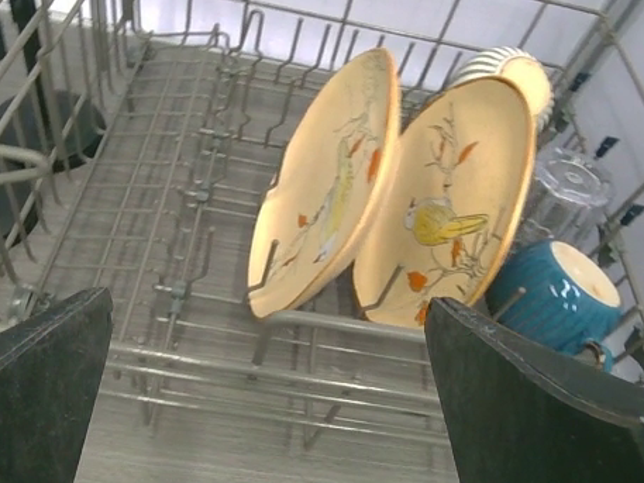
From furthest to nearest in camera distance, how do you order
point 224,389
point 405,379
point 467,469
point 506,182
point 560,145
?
1. point 560,145
2. point 405,379
3. point 224,389
4. point 506,182
5. point 467,469

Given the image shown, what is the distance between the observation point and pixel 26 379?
9.7 cm

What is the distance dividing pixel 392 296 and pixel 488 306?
0.239 ft

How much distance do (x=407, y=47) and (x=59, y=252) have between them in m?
0.48

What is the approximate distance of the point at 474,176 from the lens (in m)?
0.40

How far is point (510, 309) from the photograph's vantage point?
40.5cm

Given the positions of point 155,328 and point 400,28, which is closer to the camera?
point 155,328

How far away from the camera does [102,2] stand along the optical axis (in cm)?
46.9

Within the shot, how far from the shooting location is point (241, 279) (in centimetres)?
47.7

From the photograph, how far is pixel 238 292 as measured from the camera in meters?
0.47

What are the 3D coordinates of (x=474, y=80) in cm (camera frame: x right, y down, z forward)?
(10.8, -11.5, 40.4)

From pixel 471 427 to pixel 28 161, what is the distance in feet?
0.64

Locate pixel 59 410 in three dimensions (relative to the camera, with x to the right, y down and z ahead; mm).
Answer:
(-55, 36, 112)

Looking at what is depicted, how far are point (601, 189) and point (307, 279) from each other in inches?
10.34

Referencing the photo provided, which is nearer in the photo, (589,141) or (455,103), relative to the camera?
(455,103)

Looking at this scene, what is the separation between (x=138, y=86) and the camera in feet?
1.98

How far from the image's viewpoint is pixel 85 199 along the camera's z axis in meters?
0.49

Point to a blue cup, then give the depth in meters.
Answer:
(555,292), 0.389 meters
